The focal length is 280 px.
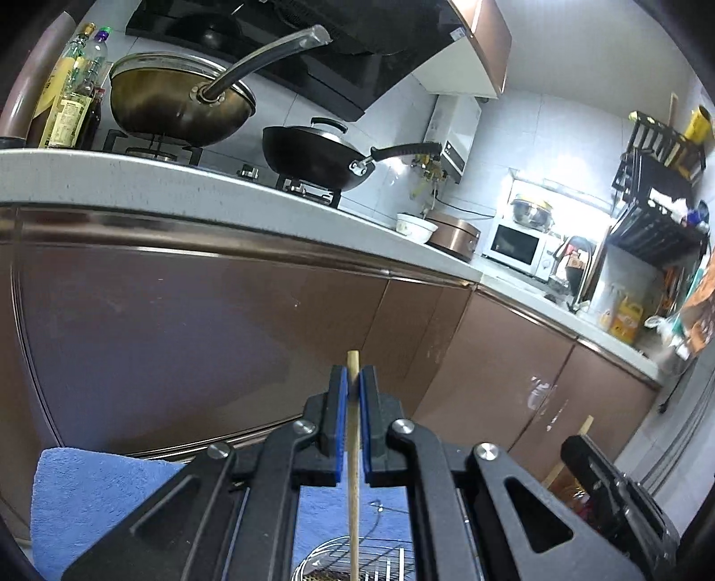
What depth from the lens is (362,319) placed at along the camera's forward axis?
518mm

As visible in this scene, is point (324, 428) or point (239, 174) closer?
point (324, 428)

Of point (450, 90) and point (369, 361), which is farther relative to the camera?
point (450, 90)

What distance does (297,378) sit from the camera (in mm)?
452

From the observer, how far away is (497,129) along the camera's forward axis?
134.4 centimetres

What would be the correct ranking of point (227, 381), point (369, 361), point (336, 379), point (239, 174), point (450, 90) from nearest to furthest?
point (336, 379), point (227, 381), point (239, 174), point (369, 361), point (450, 90)

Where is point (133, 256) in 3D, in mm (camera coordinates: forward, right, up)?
(196, -209, 43)

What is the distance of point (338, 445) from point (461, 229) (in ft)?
4.556

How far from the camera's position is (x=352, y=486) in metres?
0.121

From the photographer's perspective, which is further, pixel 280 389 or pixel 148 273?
pixel 280 389

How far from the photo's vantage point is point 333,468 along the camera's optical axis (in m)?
0.070

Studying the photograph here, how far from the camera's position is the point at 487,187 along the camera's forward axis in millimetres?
1429

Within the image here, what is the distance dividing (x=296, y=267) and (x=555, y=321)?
0.895 m

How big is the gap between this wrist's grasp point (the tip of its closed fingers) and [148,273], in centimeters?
22.7

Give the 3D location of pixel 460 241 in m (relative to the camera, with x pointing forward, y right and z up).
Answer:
(1.306, 0.541, 0.304)

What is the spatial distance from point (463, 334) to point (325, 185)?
2.452 ft

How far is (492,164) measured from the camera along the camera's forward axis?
1396 mm

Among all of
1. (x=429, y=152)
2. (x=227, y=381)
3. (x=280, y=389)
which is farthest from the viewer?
(x=429, y=152)

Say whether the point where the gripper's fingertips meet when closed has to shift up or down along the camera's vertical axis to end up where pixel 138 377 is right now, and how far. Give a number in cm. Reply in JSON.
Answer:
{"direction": "down", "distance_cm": 5.4}

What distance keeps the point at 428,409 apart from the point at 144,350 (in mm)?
1107

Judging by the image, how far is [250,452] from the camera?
0.243ft

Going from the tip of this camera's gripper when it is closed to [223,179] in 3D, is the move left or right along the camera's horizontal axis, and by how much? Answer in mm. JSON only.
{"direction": "left", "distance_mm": 126}

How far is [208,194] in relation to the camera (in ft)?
0.730

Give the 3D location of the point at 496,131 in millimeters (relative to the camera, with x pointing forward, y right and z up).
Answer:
(1347, 918, 1096)

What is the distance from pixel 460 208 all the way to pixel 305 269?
57.36 inches

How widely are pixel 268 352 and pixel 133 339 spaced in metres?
0.197

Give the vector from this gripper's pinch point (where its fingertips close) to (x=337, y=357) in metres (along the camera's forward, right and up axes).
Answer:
(0.381, -0.031, -0.071)
